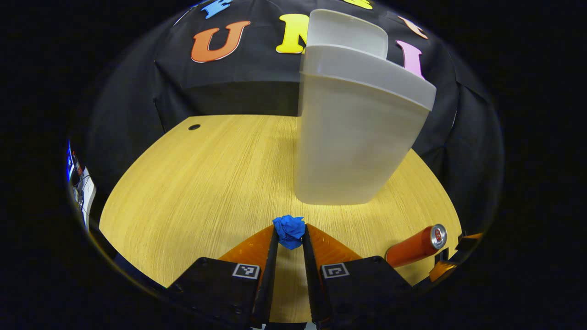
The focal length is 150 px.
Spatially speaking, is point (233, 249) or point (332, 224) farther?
point (332, 224)

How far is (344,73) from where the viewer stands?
0.109 meters

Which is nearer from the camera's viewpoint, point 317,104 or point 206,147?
point 317,104

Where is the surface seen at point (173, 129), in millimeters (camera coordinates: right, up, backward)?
(-519, 189, -469)

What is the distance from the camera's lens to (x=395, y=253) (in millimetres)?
151

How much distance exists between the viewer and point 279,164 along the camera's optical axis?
0.343 metres

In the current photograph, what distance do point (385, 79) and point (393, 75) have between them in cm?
1.4

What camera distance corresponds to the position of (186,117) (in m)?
0.578

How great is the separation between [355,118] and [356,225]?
0.204 metres

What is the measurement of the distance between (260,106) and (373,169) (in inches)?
20.91

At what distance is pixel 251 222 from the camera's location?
224 millimetres

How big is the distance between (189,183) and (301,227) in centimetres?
28.2

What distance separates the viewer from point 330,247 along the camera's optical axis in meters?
0.097

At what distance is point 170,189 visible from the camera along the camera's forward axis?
0.825ft

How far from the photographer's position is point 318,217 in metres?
0.240

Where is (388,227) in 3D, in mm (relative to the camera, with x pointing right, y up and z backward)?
(188, -132, -216)

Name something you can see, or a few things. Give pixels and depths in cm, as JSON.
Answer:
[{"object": "blue crumpled paper", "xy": [289, 231], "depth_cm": 12.4}, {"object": "worktop", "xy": [193, 183], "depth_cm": 27.5}]

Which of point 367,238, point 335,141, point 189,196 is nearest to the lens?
point 335,141
